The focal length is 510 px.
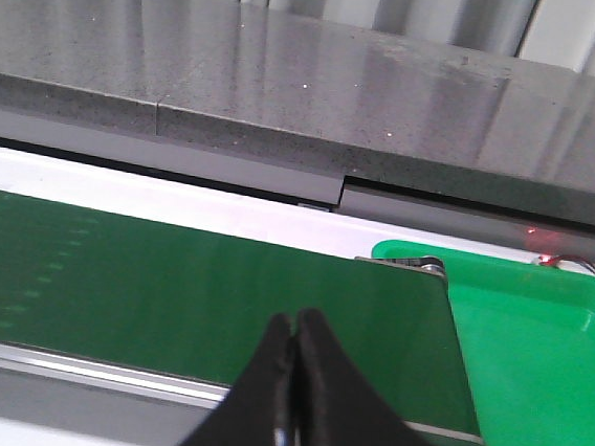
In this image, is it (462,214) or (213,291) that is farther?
(462,214)

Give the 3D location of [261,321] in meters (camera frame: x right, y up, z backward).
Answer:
(-0.024, -0.067, -0.348)

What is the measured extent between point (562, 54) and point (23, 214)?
3.425ft

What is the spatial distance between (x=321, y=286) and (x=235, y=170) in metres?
0.251

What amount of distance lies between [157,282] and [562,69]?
991 millimetres

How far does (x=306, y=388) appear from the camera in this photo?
86 millimetres

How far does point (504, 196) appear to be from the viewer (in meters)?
0.567

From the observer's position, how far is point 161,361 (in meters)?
0.306

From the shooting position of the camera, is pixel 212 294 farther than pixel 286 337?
Yes

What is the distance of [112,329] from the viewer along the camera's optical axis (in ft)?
1.050

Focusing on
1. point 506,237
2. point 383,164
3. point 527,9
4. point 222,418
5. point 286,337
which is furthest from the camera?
point 527,9

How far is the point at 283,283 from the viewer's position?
0.385m

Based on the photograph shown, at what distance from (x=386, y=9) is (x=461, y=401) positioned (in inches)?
35.48

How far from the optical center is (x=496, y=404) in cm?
40.8

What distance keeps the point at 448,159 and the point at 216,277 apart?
0.312 m

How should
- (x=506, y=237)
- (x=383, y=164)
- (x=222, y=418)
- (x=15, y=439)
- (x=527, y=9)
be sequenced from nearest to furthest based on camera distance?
(x=222, y=418) → (x=15, y=439) → (x=383, y=164) → (x=506, y=237) → (x=527, y=9)

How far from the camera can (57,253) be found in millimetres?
369

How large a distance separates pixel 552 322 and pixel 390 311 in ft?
0.728

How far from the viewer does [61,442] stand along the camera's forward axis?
32.4cm

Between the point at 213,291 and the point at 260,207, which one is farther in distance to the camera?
the point at 260,207

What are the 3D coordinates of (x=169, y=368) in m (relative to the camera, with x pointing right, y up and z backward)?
(-0.075, -0.085, -0.304)

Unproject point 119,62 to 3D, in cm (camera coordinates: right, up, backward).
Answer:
(-21.9, 19.9, -63.5)

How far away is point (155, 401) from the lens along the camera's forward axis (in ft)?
1.003
